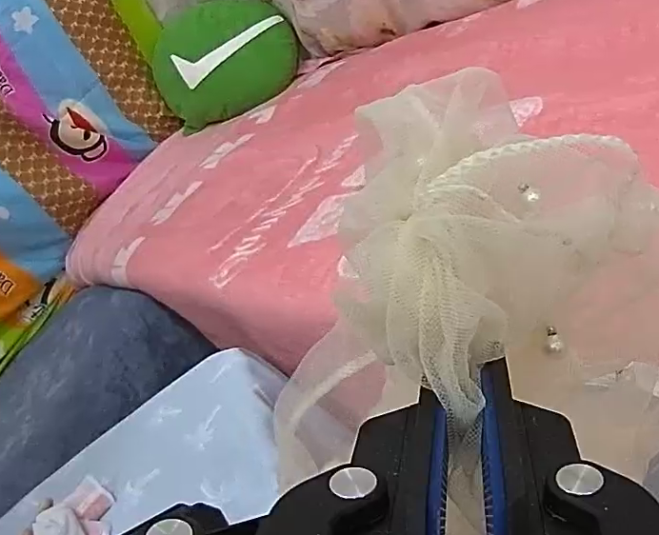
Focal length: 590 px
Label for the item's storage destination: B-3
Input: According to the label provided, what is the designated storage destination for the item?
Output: B-3
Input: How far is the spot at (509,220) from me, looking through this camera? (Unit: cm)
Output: It's about 11.4cm away.
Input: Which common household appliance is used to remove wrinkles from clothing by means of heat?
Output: A clothes iron
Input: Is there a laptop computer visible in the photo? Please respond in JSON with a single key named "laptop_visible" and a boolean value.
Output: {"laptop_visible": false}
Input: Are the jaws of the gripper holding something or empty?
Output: Holding something
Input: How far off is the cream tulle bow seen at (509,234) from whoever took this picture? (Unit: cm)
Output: Looks like 11.4cm.
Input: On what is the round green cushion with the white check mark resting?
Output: On the pink bedding
